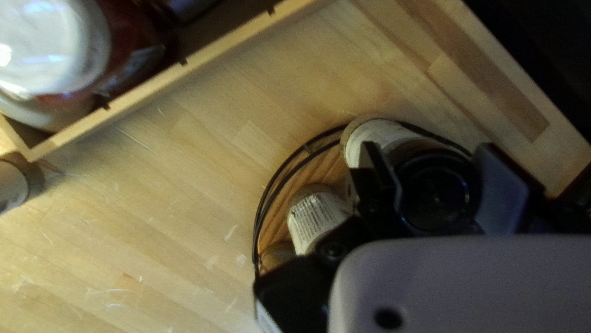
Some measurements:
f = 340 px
(1) Depth of the spot at x=274, y=230 from the viewer, in cm?
Solution: 32.0 centimetres
(2) I want the one farther from the camera, the white lid at x=43, y=46 or the spot at x=586, y=174.
Solution: the spot at x=586, y=174
(3) What's the camera depth reading for the spot at x=476, y=87, in cm?
Solution: 33.8 centimetres
(4) Give me the direct distance from the spot at x=586, y=174 to the white lid at x=43, y=46. In cm, please.
Solution: 49.0 centimetres
(5) Does the spot at x=532, y=279 sit beyond the 17 centimetres mark from the camera? Write 1 for yes and 0 for no.
Solution: 0
